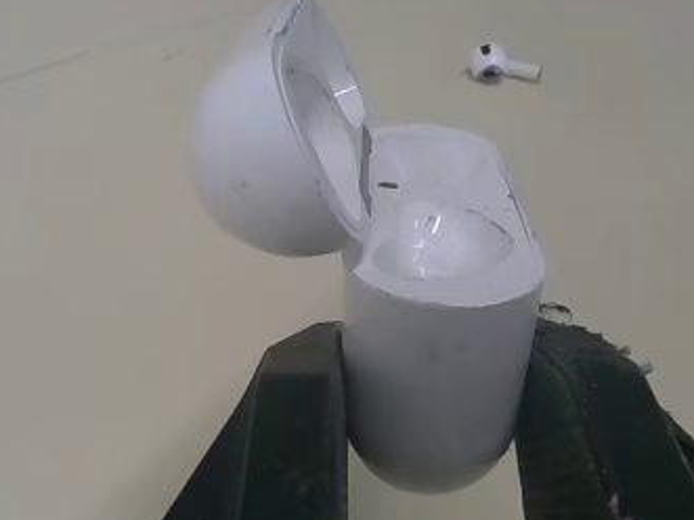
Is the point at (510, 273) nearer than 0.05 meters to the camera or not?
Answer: No
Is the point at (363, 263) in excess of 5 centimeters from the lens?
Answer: Yes
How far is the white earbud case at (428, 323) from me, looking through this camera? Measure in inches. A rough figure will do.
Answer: Approximately 3 inches
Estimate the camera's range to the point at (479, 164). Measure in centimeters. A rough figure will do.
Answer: Approximately 10 centimeters
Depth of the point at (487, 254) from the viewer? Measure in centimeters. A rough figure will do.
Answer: Approximately 8 centimeters
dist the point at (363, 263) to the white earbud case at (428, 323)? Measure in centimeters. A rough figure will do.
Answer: Approximately 1 centimeter
